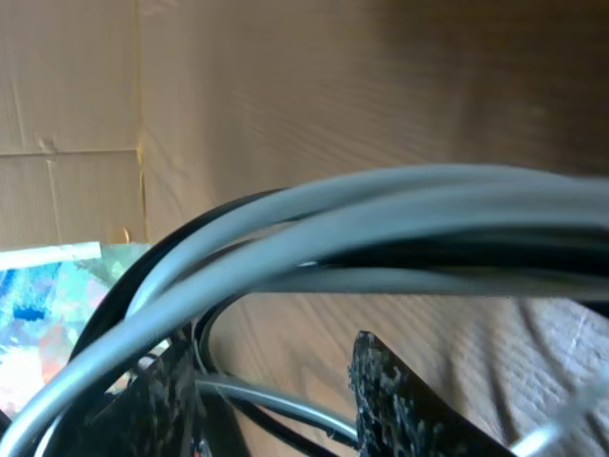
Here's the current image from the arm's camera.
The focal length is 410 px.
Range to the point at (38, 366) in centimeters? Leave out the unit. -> 87.0
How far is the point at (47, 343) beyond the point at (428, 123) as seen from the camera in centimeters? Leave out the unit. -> 73.2
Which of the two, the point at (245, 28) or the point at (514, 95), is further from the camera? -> point at (245, 28)
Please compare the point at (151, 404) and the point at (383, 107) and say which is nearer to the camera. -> point at (151, 404)
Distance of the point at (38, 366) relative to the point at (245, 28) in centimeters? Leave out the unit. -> 93.5
